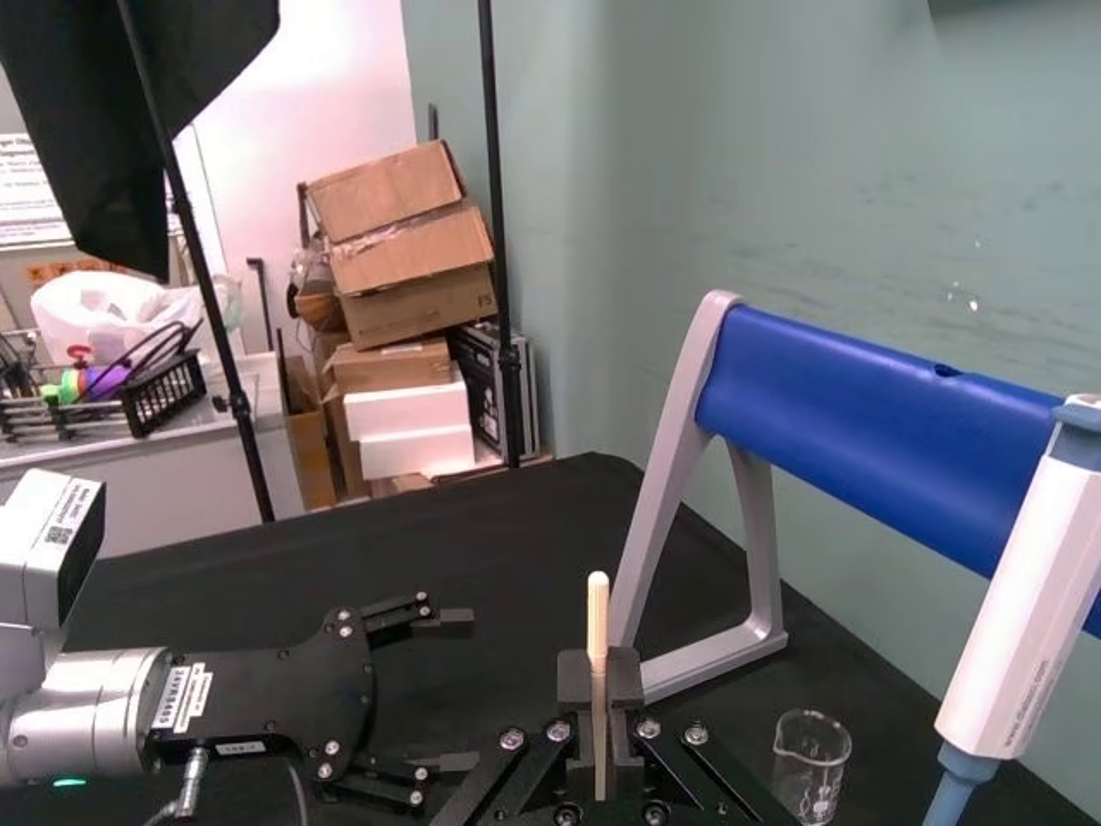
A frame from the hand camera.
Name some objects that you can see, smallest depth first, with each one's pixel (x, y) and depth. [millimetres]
- white pipette: [1045, 585]; 203 mm
- glass beaker: [812, 749]; 390 mm
- black plastic basket: [150, 400]; 1107 mm
- white plastic bag: [109, 314]; 1238 mm
- cardboard box: [348, 203]; 1625 mm
- cardboard box: [456, 236]; 1680 mm
- white box: [379, 413]; 1682 mm
- cardboard box: [410, 482]; 1694 mm
- cardboard box: [427, 362]; 1719 mm
- white box: [449, 449]; 1737 mm
- cardboard box: [415, 308]; 1749 mm
- cardboard box: [305, 420]; 2074 mm
- cardboard box: [355, 484]; 2125 mm

